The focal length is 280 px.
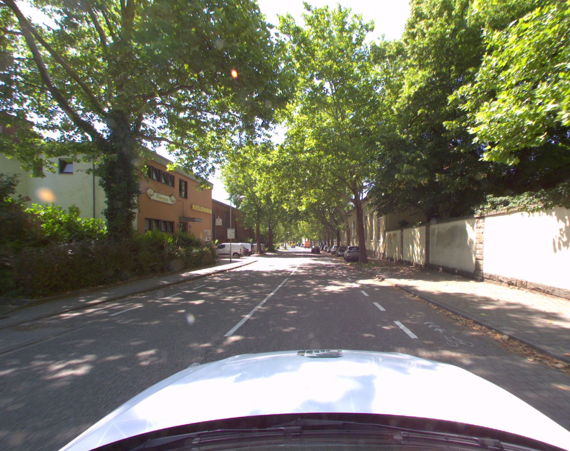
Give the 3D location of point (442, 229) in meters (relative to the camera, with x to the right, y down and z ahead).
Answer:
(8.34, 0.19, 13.66)

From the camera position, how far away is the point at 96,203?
18160 mm

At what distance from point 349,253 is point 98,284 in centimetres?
2062

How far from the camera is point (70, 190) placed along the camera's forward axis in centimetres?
1841

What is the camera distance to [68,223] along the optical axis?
14153 mm

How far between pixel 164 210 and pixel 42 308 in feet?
46.2

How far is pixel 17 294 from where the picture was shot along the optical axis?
26.7 ft

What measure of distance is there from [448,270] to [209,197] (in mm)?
23342

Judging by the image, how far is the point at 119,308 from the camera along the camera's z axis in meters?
7.21

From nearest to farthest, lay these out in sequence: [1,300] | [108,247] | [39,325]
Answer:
[39,325]
[1,300]
[108,247]

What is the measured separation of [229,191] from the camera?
4278 centimetres

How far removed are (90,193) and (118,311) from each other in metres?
14.1

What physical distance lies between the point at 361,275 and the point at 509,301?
25.2 feet

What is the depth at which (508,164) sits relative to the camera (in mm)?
6439

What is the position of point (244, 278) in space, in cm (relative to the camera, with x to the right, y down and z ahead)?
(-188, 256, 1352)

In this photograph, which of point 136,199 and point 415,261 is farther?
point 415,261

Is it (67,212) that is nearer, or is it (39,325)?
(39,325)

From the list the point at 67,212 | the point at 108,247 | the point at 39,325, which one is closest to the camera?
the point at 39,325

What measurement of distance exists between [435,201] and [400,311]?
32.8ft

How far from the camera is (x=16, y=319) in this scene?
6.53 metres

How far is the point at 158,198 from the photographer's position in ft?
66.0

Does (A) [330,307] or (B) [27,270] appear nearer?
(A) [330,307]

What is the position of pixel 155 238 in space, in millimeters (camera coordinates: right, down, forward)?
(-6595, 725, 15194)
